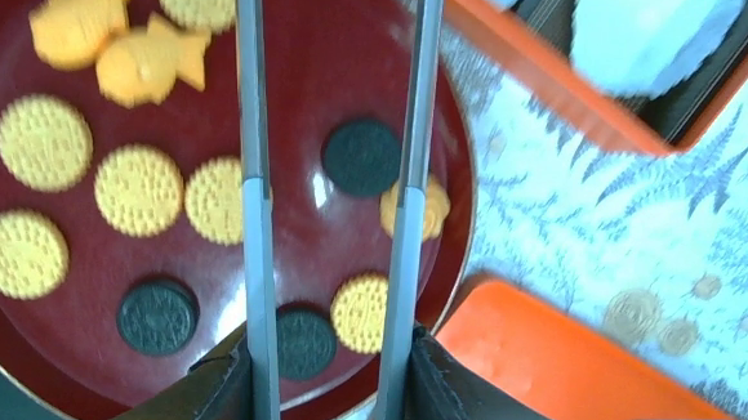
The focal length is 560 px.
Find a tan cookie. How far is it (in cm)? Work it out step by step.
Pixel: (43, 134)
Endpoints: (43, 95), (43, 191)
Apparent span = 191 - 95 = 96 px
Physical span ≈ 5.1 cm
Depth = focal length · physical span / apparent span = 560 · 5.1 / 96 = 29.8 cm
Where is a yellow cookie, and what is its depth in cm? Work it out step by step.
Pixel: (21, 241)
Endpoints: (22, 210), (22, 298)
Apparent span = 298 - 210 = 88 px
Physical span ≈ 5.0 cm
Depth = focal length · physical span / apparent span = 560 · 5.0 / 88 = 31.8 cm
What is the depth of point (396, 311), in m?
0.12
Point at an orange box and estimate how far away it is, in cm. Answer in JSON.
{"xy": [488, 25], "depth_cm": 27.9}
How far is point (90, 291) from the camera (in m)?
0.33
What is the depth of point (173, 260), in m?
0.33
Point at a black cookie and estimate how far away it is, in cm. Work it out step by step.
Pixel: (157, 312)
Endpoints: (130, 345), (186, 288)
Apparent span = √((186 - 130)² + (345 - 288)²) = 80 px
Physical span ≈ 4.7 cm
Depth = focal length · physical span / apparent span = 560 · 4.7 / 80 = 32.9 cm
